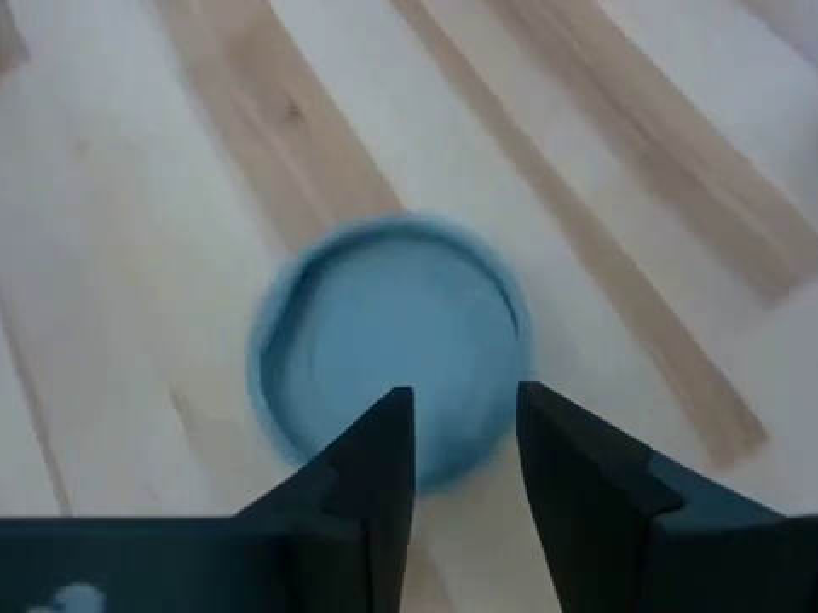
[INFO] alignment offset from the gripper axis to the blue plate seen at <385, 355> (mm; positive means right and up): [-16, +1]
